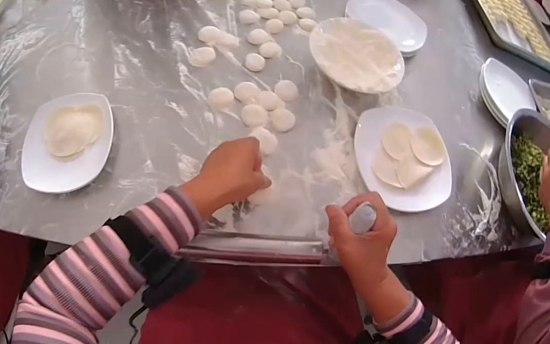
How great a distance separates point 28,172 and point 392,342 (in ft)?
1.962

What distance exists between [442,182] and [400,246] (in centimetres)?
13.7

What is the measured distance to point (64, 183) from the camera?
1.329ft

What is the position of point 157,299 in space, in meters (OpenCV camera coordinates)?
(-0.128, 0.141, 0.308)

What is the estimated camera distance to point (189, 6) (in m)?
0.584

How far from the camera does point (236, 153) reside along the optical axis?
381 mm

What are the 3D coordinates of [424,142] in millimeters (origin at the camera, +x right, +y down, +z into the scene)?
(262, -50, 501)

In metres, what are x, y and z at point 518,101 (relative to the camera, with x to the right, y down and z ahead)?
(0.614, -0.168, 0.595)

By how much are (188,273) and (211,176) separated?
4.38 inches

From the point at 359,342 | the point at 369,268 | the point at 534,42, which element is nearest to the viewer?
the point at 369,268

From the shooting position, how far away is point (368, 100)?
1.756ft

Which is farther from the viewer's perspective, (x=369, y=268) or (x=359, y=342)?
(x=359, y=342)

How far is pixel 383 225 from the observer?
1.082ft

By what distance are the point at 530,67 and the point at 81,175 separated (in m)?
1.201

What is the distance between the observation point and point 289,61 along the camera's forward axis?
54.7 cm

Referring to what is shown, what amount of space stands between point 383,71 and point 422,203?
0.783ft

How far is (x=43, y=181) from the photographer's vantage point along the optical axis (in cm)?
40.1

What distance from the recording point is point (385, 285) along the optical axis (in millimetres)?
343

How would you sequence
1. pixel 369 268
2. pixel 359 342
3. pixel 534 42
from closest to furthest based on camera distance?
pixel 369 268 < pixel 359 342 < pixel 534 42

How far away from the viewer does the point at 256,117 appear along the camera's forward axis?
491 millimetres

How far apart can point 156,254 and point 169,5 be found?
0.551 m
